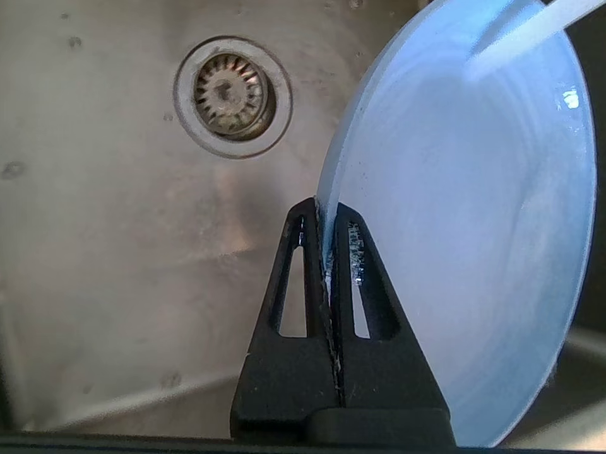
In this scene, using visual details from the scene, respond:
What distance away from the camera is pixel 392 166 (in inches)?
7.04

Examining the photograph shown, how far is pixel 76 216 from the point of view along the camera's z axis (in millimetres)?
342

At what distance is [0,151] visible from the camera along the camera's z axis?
0.317 meters

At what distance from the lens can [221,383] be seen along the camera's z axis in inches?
15.36

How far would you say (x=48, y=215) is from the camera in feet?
1.094

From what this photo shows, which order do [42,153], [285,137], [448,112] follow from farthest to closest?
[285,137] > [42,153] > [448,112]

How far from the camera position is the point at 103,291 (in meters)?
0.353

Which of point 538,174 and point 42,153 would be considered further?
point 42,153

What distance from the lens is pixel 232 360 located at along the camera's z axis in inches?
15.73

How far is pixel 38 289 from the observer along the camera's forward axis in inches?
13.04

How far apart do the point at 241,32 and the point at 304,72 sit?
2.91 inches

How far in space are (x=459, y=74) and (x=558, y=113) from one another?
0.067m

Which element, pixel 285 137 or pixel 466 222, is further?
pixel 285 137

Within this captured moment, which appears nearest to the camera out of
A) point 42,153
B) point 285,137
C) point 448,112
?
point 448,112

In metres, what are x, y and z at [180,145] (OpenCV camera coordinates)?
(-0.114, -0.076, 0.378)

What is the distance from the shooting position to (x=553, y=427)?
283 millimetres

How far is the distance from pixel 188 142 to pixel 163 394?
0.237 metres

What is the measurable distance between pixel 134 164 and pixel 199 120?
0.074m

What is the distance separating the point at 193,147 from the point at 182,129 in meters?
0.019

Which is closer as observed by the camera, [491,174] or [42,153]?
[491,174]

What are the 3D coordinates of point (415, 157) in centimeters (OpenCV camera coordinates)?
(4.9, -3.0, 18.3)

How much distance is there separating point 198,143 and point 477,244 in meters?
0.270

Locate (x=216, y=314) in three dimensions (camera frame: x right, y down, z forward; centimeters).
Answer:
(-8.5, 8.6, 39.4)
